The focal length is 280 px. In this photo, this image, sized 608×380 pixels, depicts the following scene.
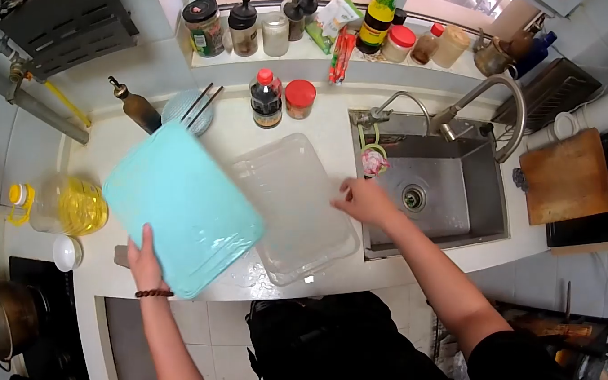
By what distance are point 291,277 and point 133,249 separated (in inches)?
13.24

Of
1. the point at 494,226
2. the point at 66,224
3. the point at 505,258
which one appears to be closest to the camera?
the point at 66,224

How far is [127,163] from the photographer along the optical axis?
17.53 inches

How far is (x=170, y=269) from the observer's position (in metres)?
0.435

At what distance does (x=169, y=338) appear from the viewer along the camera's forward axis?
14.42 inches

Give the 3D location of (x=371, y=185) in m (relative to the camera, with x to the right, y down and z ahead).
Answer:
(0.127, -0.010, 0.515)

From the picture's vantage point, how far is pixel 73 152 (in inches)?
28.08

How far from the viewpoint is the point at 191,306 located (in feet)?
4.411

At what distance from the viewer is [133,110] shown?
57.4 cm

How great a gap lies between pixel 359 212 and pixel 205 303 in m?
1.173

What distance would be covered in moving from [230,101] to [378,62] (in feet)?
1.461

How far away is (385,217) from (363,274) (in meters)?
0.299

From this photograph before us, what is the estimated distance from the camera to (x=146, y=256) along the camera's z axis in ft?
1.346

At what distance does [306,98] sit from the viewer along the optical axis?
2.279 ft

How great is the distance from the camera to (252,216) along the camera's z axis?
0.471m

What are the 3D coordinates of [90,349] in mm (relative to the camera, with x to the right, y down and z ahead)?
(-704, 517, 589)

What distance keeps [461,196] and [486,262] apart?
324 mm

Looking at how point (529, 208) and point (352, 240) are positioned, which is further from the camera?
point (529, 208)

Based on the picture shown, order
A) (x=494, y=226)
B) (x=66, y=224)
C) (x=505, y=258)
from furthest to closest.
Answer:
(x=494, y=226) > (x=505, y=258) > (x=66, y=224)

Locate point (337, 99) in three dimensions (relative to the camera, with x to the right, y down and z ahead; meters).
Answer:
(0.101, -0.272, 0.799)

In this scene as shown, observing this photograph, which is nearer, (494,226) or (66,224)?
(66,224)

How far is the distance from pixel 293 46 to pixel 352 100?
0.249m
